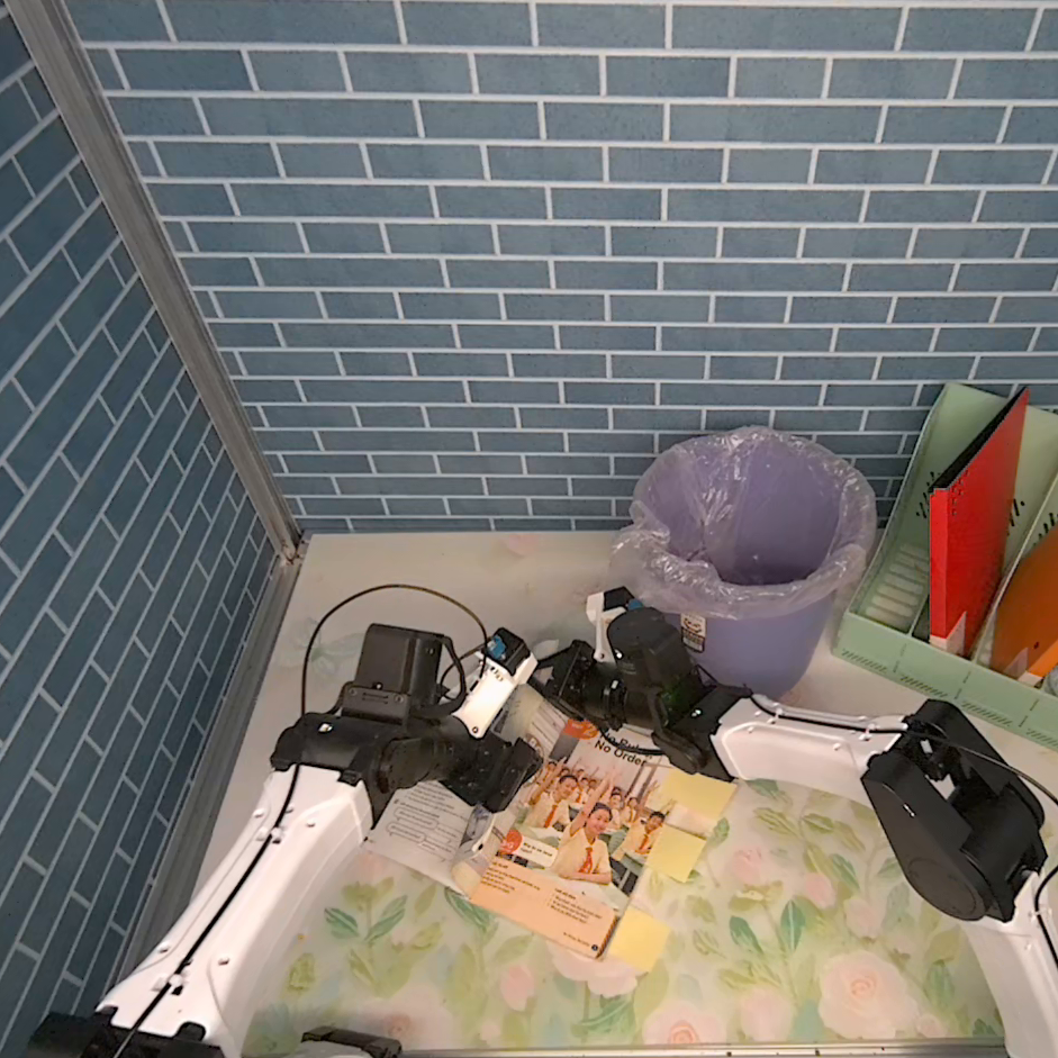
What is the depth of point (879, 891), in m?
0.90
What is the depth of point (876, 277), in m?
0.96
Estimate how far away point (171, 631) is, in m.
0.98
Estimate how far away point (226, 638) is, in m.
1.11
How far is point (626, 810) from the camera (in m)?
0.94
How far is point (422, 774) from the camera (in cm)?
67.4
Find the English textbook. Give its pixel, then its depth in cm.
(563, 858), 90.1 cm
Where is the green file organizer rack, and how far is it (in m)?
(1016, 564), 1.147 m
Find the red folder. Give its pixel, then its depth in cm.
(974, 517), 88.8 cm
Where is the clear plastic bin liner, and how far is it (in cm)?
(731, 523), 102.3 cm
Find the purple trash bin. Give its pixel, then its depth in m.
(743, 535), 1.041 m
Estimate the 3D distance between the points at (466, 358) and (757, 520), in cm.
41.6
